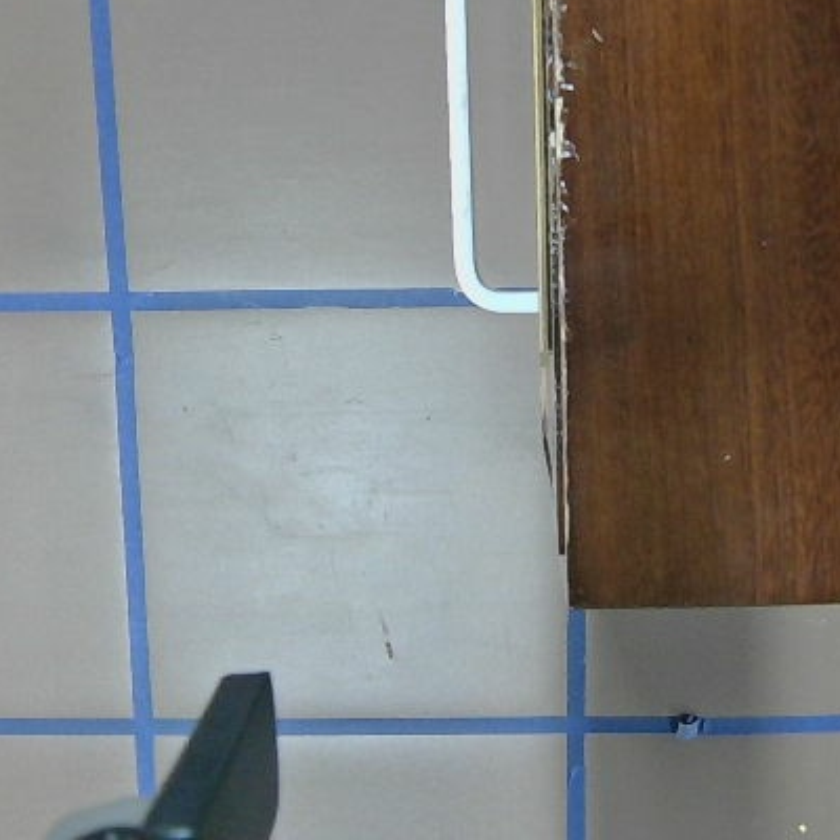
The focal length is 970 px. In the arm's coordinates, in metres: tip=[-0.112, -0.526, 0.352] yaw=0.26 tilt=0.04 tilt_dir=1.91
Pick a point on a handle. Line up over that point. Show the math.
Handle: at (490, 299)
Where the gripper would land: (519, 397)
Offset right in the picture ≈ -0.013 m
Offset up in the picture ≈ 0.057 m
Picture right, in the arm's axes = (cos(yaw), sin(yaw)) = (cos(0.26), sin(0.26)) = (0.966, 0.257)
Picture up, in the arm's axes = (-sin(yaw), cos(yaw)) = (-0.257, 0.966)
Move = offset right × picture right + offset up × picture up = -0.013 × (0.966, 0.257) + 0.057 × (-0.257, 0.966) = (-0.027, 0.052) m
Goal = tip + move = (-0.112, -0.526) + (-0.027, 0.052) = (-0.139, -0.474) m
Length of the move = √((-0.027)² + 0.052²) = 0.059 m
Lined up to begin with (within 0.02 m)? 0.059 ≥ 0.02, so no
